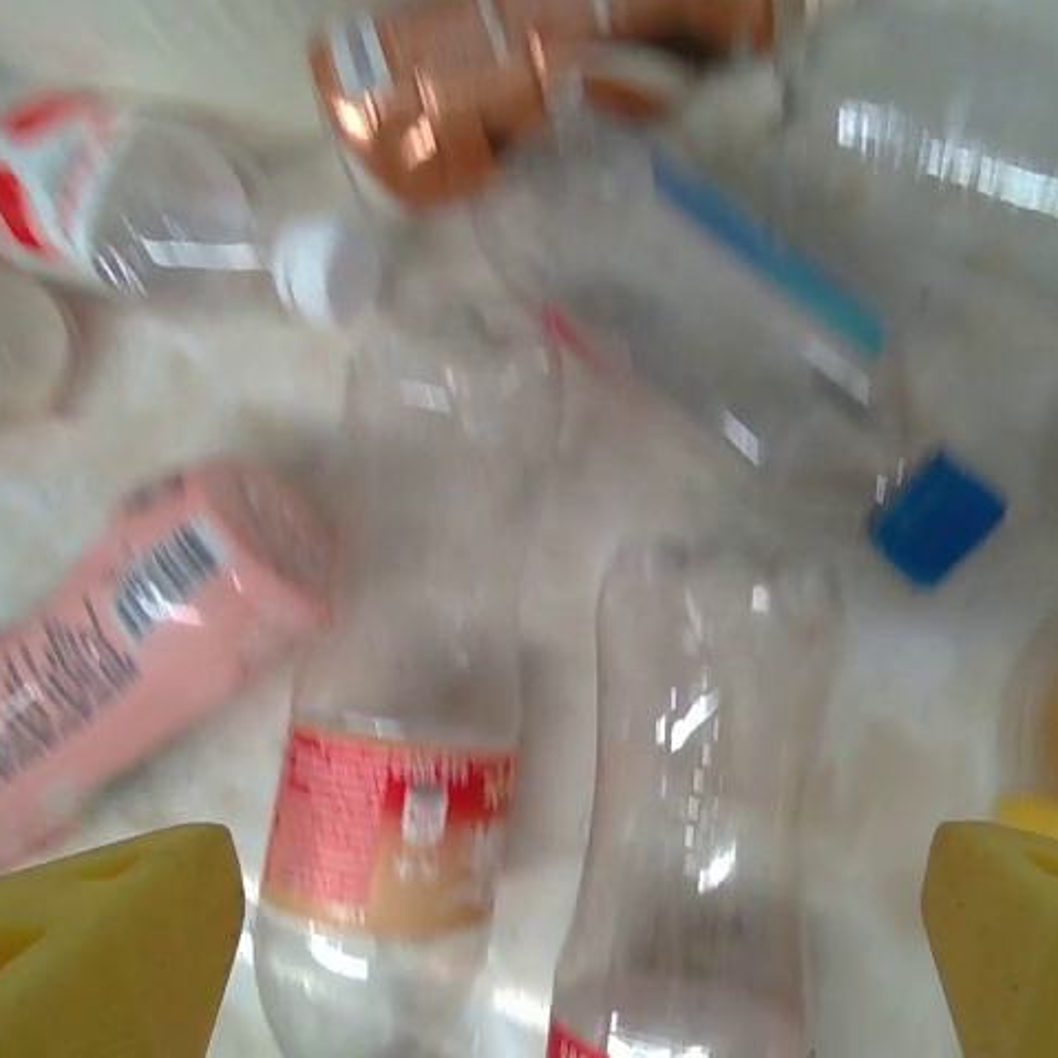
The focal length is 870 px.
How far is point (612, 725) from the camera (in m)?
0.258
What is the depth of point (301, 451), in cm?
29.9
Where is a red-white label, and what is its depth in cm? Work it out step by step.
Position in the image: (387, 827)
Endpoints: (275, 822), (500, 851)
Span in pixels = √((500 − 275)² + (851 − 822)²) = 227 px
Physical span ≈ 5.7 cm
Distance = focal length × physical span ÷ span in pixels = 870 × 5.7 ÷ 227 = 21.8 cm
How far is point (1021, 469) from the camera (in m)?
0.244
